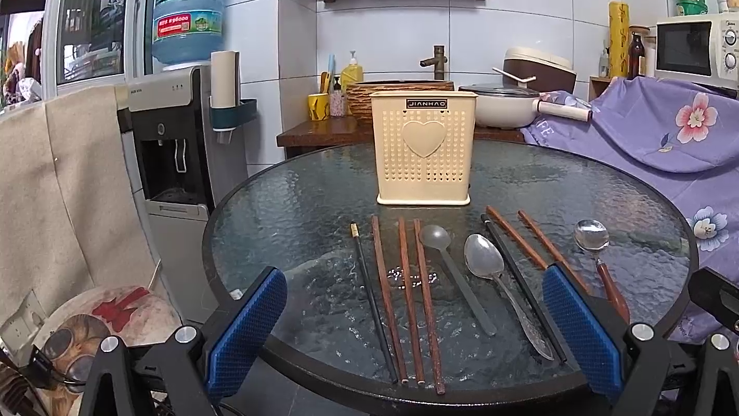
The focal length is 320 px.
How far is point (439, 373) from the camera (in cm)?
18.1
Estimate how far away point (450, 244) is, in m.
0.352
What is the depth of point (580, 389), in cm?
15.5
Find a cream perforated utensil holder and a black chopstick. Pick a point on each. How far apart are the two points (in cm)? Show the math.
Cream perforated utensil holder: pixel (423, 133), depth ≈ 42.0 cm
Black chopstick: pixel (487, 220), depth ≈ 39.2 cm
Gap in the image plane ≈ 13.7 cm
Depth gap = 42.0 - 39.2 = 2.8 cm
Straight-line distance = sqrt(gap in the image plane^2 + depth gap^2) = sqrt(13.7^2 + 2.8^2) = 14.0 cm
